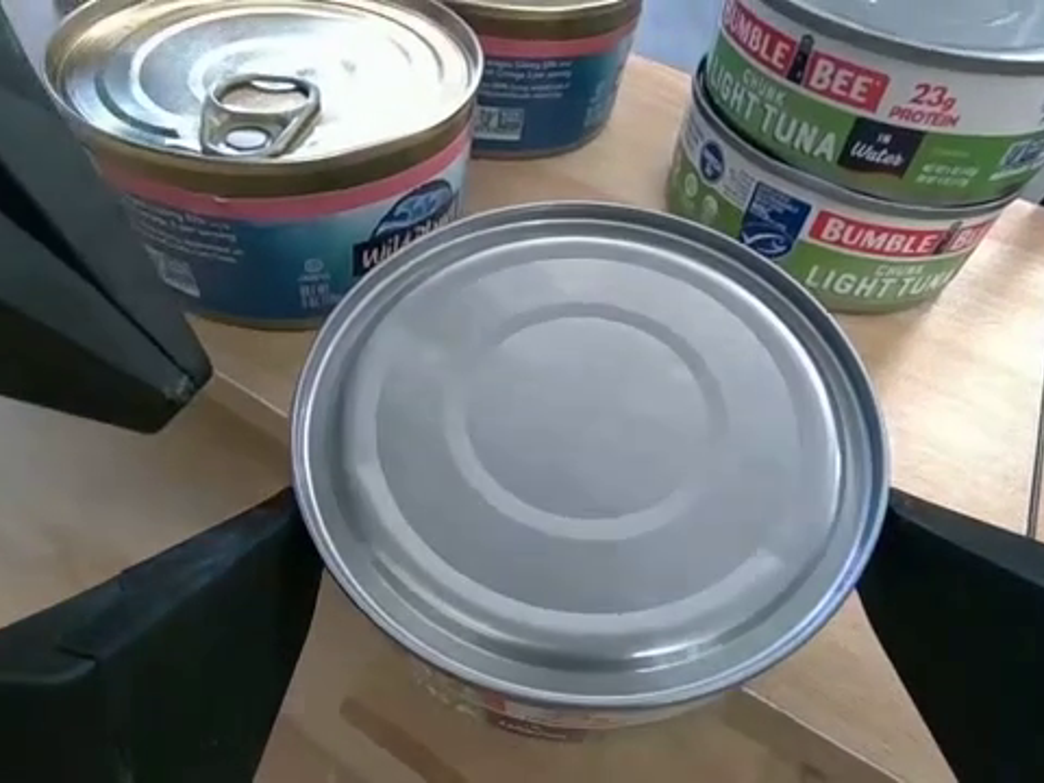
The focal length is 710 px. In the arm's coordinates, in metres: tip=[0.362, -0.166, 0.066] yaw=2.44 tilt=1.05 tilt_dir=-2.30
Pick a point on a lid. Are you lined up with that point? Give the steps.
Lid: at (588, 438)
Spot straight below the gripper: (592, 511)
Offset right in the image ≈ -0.003 m
Offset up in the image ≈ 0.002 m
Image right, in the arm's axes = (cos(yaw), sin(yaw)) = (cos(2.44), sin(2.44)) = (-0.764, 0.645)
Image up, in the arm's axes = (-sin(yaw), cos(yaw)) = (-0.645, -0.764)
Move = offset right · image right + offset up · image up = -0.003 · (-0.764, 0.645) + 0.002 · (-0.645, -0.764) = (0.001, -0.003) m
Target = tip + move = (0.362, -0.166) + (0.001, -0.003) = (0.363, -0.169) m
Distance to move = √(0.001² + (-0.003)²) = 0.003 m
Lined up (within 0.02 m)? 0.003 < 0.02, so yes
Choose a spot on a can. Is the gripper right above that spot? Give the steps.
Can: at (912, 98)
Spot straight below the gripper: (592, 511)
Offset right in the image ≈ 0.059 m
Offset up in the image ≈ 0.070 m
Image right, in the arm's axes = (cos(yaw), sin(yaw)) = (cos(2.44), sin(2.44)) = (-0.764, 0.645)
Image up, in the arm's axes = (-sin(yaw), cos(yaw)) = (-0.645, -0.764)
Move = offset right · image right + offset up · image up = 0.059 · (-0.764, 0.645) + 0.070 · (-0.645, -0.764) = (-0.090, -0.015) m
Target = tip + move = (0.362, -0.166) + (-0.090, -0.015) = (0.272, -0.181) m
Distance to move = √((-0.090)² + (-0.015)²) = 0.091 m
Lined up (within 0.02 m)? 0.091 ≥ 0.02, so no
